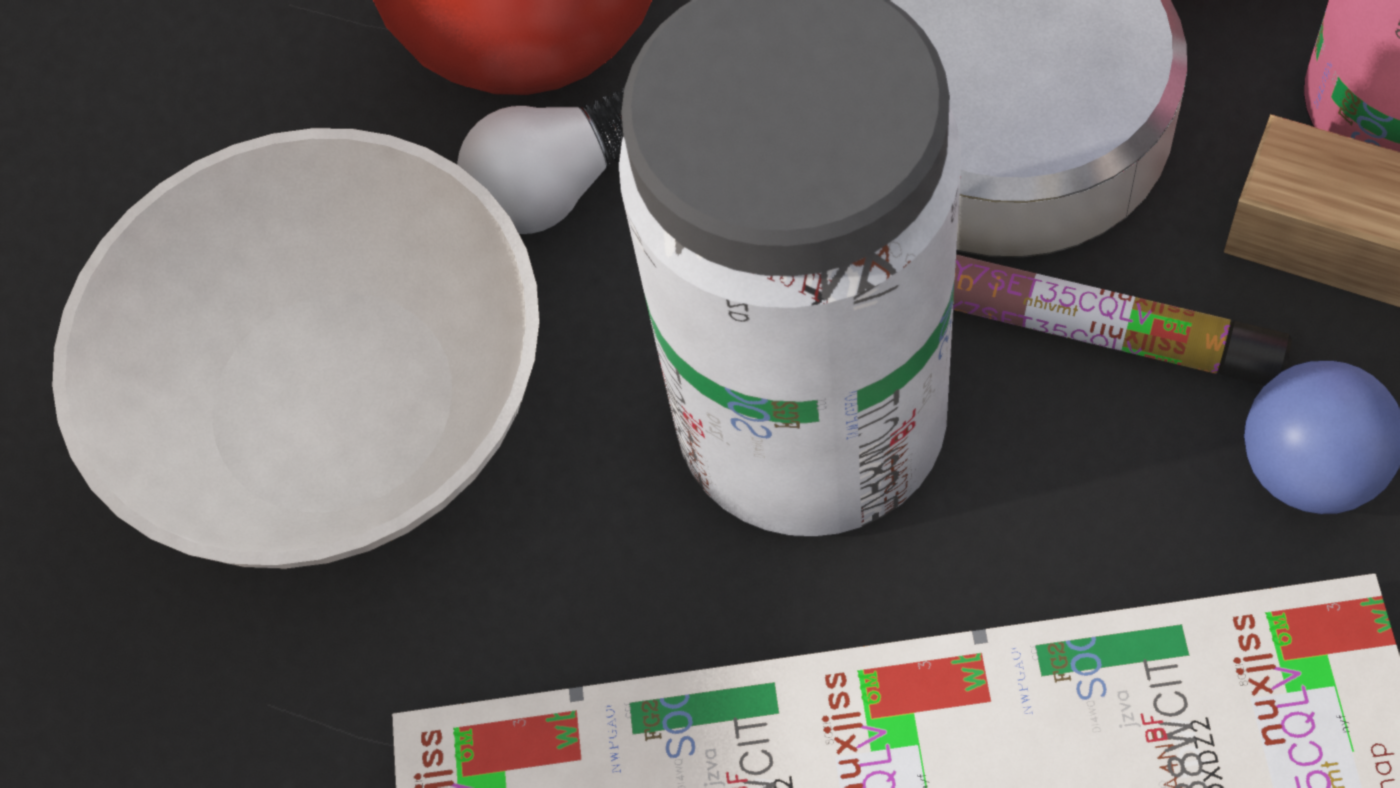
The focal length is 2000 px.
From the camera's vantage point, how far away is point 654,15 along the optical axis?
547 millimetres

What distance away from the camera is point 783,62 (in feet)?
1.21

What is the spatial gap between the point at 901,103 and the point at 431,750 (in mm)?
185

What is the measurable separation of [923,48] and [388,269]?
0.19 m

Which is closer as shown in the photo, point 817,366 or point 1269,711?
point 817,366

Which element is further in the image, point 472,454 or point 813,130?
point 472,454

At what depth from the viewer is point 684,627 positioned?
0.47 m

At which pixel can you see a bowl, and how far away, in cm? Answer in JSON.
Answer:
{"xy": [296, 348], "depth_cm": 50.6}

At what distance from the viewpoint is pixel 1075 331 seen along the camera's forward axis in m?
0.48

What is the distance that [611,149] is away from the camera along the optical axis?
0.51 metres

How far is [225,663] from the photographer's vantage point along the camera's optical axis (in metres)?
0.47

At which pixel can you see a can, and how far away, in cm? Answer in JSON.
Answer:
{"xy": [1055, 113], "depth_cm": 48.1}

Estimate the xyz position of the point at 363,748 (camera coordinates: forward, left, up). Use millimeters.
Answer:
(462, 78, -82)

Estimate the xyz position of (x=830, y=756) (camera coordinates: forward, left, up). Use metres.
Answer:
(0.440, -0.029, -0.080)

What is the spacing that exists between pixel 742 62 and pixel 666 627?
0.15m

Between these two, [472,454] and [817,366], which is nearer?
[817,366]

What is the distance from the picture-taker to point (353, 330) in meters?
0.51

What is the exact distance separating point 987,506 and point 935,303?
0.09 m

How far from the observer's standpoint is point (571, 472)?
1.602 ft
